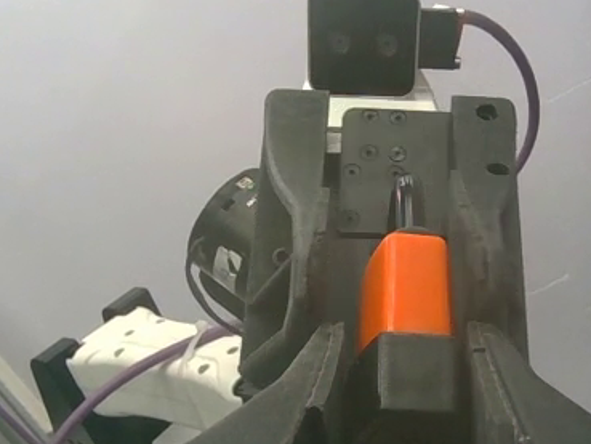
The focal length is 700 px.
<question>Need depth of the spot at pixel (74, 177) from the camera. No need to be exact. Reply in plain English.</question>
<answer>The depth is 780 mm.</answer>
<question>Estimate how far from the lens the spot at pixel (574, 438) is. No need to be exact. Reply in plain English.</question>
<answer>I'd estimate 79 mm.</answer>
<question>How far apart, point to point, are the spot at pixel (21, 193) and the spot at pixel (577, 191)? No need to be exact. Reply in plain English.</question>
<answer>About 611 mm.</answer>
